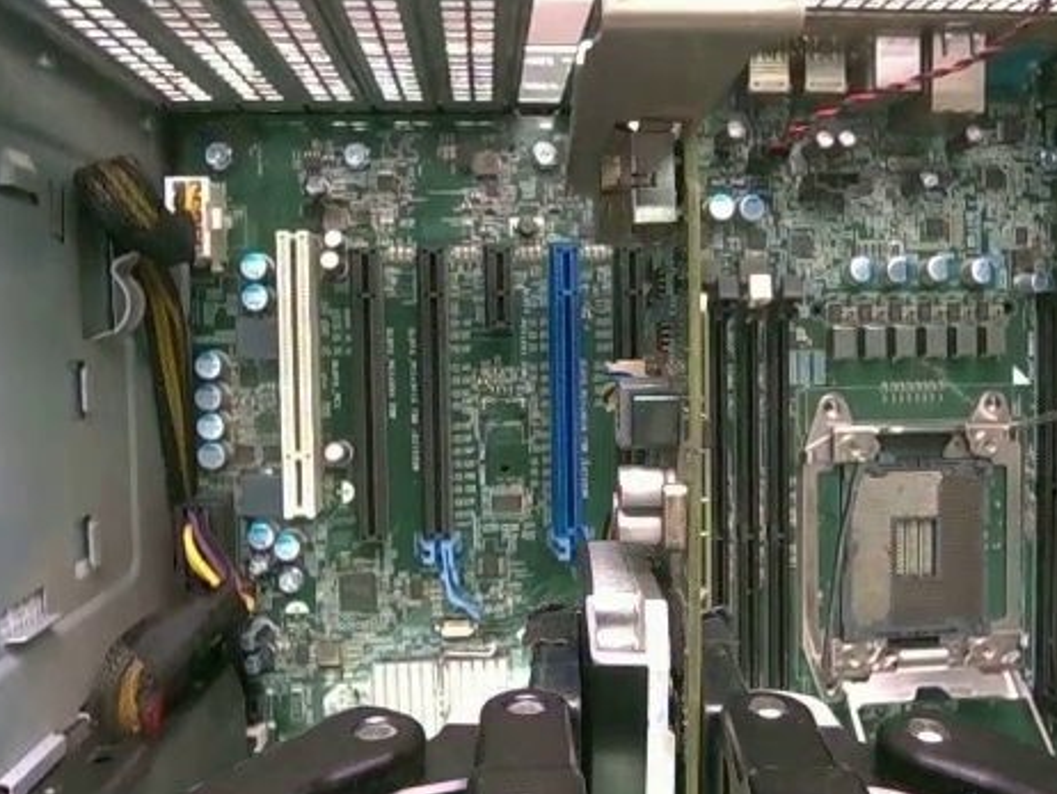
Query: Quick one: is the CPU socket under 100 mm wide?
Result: yes
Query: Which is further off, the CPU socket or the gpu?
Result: Ranking the CPU socket and the gpu by depth, the farther comes out as the CPU socket.
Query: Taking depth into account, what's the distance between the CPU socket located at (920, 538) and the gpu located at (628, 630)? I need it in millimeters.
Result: The straight-line distance between the CPU socket and the gpu is 203 mm.
